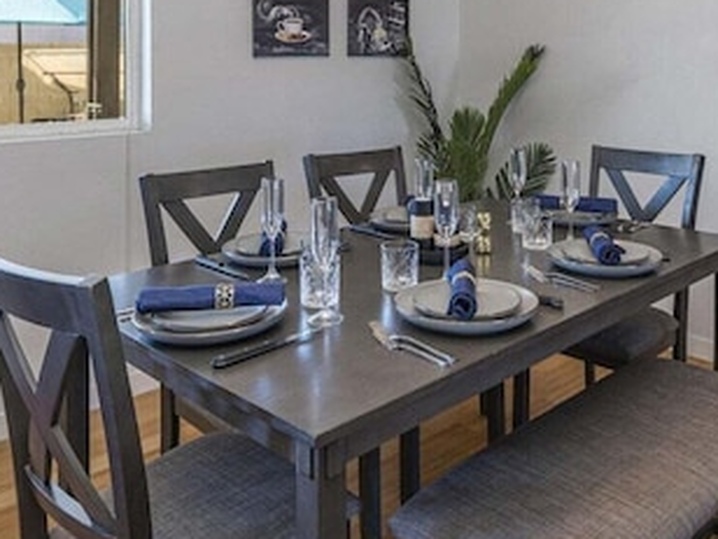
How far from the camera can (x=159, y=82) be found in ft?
10.3

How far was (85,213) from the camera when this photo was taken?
3046 mm

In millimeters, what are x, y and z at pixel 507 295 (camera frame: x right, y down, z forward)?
(326, 54, 1691)

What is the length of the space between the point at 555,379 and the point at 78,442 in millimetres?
2159

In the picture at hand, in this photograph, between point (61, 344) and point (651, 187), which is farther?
point (651, 187)

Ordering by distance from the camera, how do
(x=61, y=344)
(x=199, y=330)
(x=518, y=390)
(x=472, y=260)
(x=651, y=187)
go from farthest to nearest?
(x=651, y=187) > (x=518, y=390) > (x=472, y=260) > (x=199, y=330) > (x=61, y=344)

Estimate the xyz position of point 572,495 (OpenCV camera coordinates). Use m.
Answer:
(0.41, 0.43, 1.49)

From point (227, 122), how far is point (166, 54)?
380 millimetres

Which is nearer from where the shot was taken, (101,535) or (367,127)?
(101,535)

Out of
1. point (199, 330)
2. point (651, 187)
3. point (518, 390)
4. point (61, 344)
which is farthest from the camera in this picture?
point (651, 187)

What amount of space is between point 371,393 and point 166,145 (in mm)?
2163

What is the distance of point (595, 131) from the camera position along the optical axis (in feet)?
12.2

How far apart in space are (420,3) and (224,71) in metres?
1.30

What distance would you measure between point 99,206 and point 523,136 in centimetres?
217

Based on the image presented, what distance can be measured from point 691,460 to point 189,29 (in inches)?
98.3

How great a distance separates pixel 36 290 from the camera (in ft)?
4.11

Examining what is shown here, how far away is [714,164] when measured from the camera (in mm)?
3294

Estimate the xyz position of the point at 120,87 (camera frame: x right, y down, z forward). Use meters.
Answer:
(-0.94, -0.73, 3.14)

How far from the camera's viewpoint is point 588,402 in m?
1.87

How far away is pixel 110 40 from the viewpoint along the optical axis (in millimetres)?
3104

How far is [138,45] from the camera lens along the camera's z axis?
10.2 feet

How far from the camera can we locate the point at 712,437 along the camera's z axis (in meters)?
1.69

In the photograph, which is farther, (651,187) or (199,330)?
(651,187)
